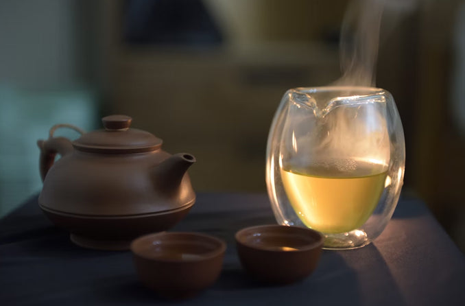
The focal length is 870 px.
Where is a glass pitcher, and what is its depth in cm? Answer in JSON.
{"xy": [336, 162], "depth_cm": 62.0}
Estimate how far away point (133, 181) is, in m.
0.584
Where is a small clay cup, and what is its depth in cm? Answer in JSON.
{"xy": [177, 262], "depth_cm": 49.9}
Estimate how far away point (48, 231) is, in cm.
63.8
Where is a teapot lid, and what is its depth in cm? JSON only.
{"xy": [117, 138], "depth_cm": 60.1}
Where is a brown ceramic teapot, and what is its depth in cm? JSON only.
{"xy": [113, 184], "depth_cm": 58.0}
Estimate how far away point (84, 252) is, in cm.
59.0
